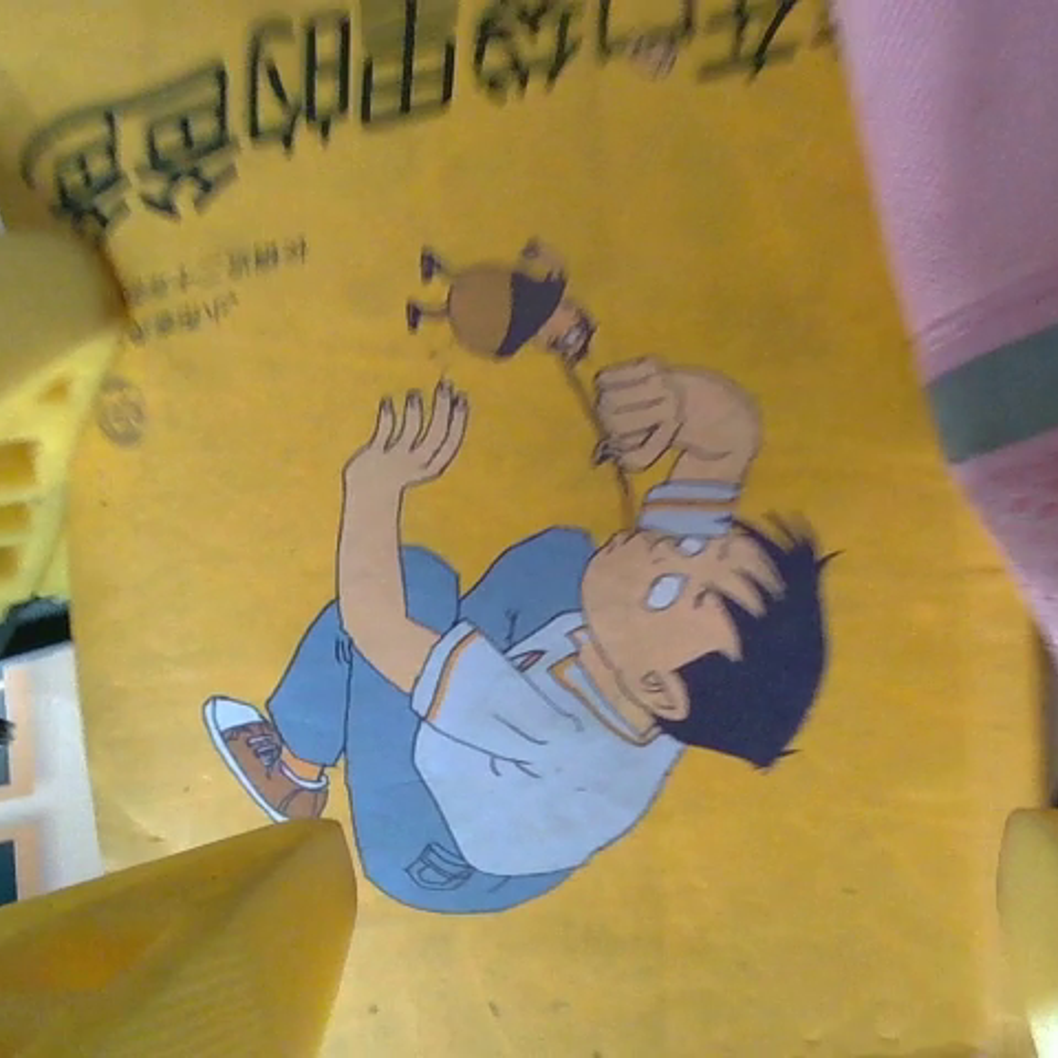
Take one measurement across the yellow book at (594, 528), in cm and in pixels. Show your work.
Real size: about 13.4 cm
Endpoints: (69, 528), (975, 528)
Apparent size = 975 - 69 = 906 px
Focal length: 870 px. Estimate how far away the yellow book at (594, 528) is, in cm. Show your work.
Depth = focal length * real size / apparent size = 870 * 13.4 / 906 = 12.9 cm
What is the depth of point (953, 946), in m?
0.124
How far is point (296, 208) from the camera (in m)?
0.120
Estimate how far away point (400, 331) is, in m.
0.121
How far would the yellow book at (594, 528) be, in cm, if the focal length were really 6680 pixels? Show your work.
Depth = focal length * real size / apparent size = 6680 * 13.4 / 906 = 98.8 cm
